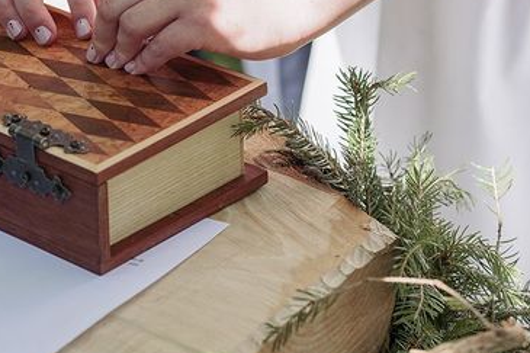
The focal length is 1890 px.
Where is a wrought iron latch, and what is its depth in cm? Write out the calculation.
Location: (26, 160)
Opposite edges: (3, 124), (70, 191)
Span in the image = sqrt((70 - 3)^2 + (191 - 124)^2) = 95 px
Real span ≈ 5.0 cm
Distance = focal length * real span / span in the image = 1890 * 5.0 / 95 = 99.5 cm
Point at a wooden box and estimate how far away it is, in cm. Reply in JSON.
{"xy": [41, 132], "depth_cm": 100.5}
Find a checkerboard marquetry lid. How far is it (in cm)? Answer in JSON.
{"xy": [51, 80], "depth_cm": 107.5}
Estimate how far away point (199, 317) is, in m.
0.975
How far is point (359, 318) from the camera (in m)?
1.018
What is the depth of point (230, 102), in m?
1.042
